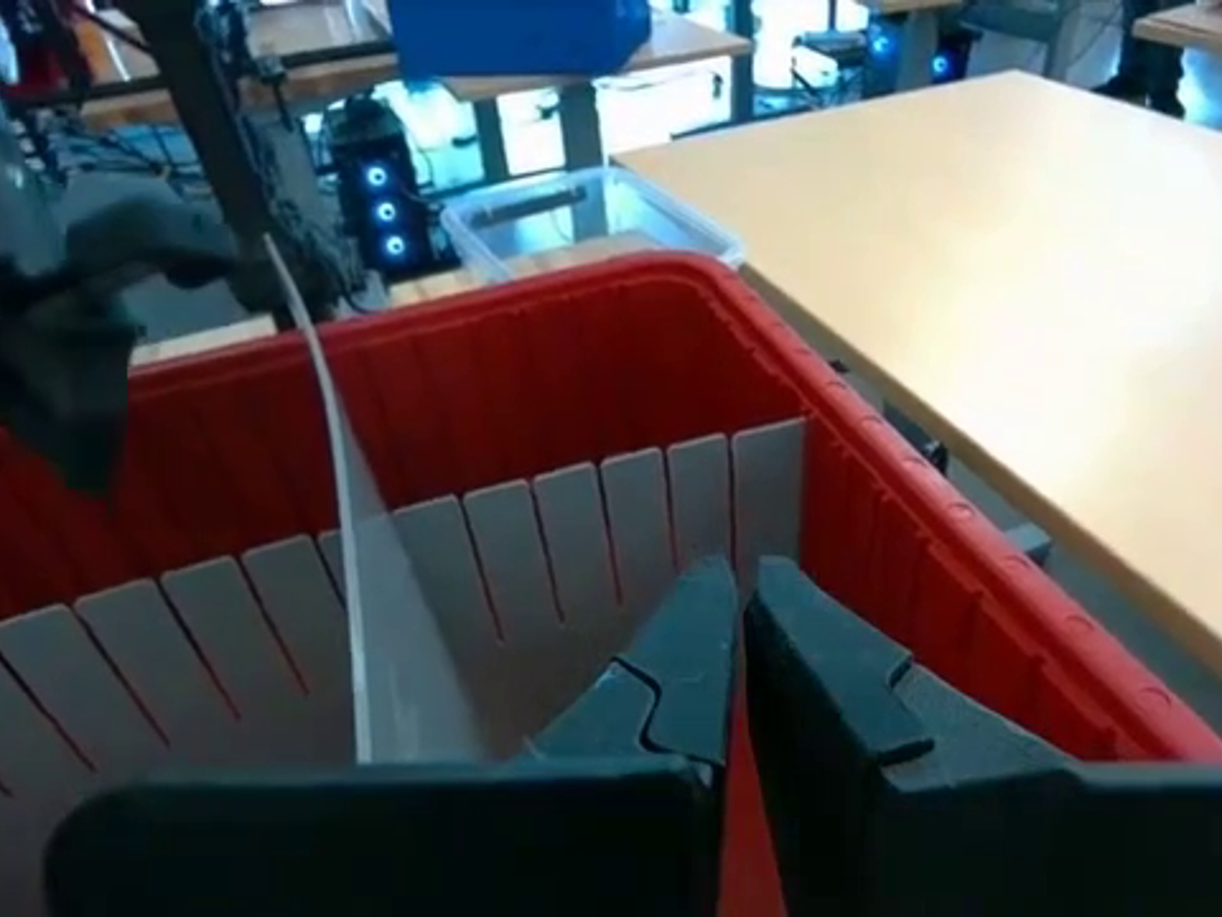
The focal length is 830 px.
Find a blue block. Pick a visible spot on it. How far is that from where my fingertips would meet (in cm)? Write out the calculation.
Where the fingertips would meet: at (752, 594), depth ≈ 10.9 cm
Blue block: at (551, 39), depth ≈ 184.0 cm
Ahead = object depth - fingertip depth = 184.0 - 10.9 = 173.1 cm
Right of the fingertips ≈ -27.9 cm
Down from the fingertips ≈ -93.9 cm
Straight-line distance = √(ahead² + right² + down²) = √(173.1² + (-27.9)² + (-93.9)²) = 198.9 cm
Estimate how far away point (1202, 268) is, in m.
0.809
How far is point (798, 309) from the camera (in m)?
0.809
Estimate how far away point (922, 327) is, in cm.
75.4
